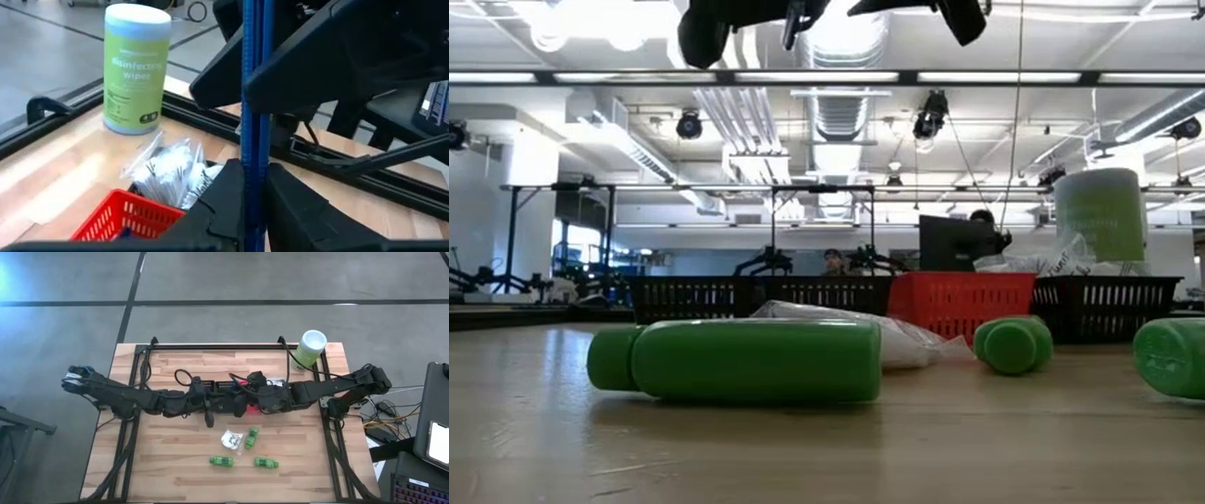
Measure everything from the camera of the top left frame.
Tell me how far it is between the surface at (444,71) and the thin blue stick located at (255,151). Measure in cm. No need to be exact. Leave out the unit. 8
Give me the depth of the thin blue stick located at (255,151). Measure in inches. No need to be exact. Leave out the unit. 4
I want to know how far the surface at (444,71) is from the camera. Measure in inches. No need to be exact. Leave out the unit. 4
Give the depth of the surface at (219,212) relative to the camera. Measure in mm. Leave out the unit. 69
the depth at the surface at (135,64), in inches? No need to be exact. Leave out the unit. 20
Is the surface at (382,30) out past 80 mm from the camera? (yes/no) yes
